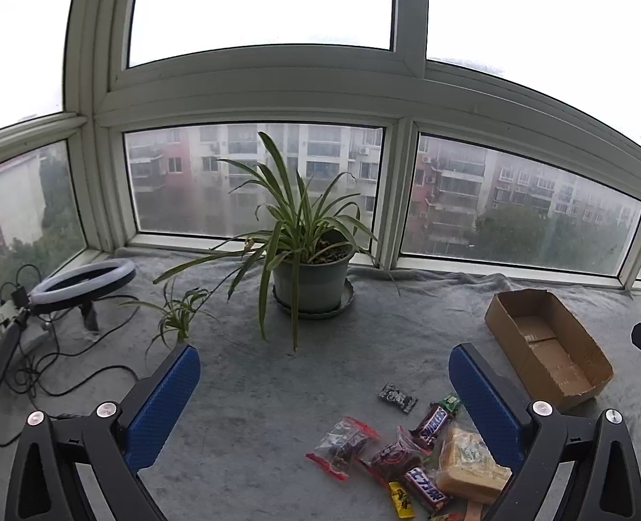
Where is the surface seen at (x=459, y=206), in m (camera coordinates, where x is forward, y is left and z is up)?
(0.616, -0.317, 0.122)

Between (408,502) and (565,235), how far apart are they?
760 mm

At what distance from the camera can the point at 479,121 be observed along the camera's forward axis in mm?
454

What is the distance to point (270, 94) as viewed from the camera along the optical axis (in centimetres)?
47.9

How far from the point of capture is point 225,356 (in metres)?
0.425

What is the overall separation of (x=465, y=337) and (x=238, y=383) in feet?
1.280

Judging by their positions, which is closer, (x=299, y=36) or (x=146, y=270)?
(x=299, y=36)

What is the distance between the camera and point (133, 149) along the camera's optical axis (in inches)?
24.23

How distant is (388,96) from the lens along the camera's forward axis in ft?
1.507

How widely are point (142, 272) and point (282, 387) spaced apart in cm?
44.4

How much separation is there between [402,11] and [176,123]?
20.53 inches

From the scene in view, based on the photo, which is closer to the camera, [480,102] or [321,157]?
[480,102]

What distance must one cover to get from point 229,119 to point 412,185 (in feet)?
1.361

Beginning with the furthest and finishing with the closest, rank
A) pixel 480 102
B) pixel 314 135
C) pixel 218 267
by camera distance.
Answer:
pixel 218 267 → pixel 314 135 → pixel 480 102

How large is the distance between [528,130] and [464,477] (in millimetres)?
596

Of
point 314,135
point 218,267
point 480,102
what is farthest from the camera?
point 218,267

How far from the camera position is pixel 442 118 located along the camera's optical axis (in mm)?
466

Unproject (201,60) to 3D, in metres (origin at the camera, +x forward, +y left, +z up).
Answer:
(0.458, 0.239, 0.398)

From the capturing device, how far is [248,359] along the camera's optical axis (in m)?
0.426

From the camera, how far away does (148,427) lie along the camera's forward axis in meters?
0.069

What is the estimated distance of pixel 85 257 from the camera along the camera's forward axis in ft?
1.972

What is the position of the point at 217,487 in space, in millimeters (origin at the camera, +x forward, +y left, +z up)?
(246, 117, -255)

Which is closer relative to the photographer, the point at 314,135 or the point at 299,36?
the point at 299,36
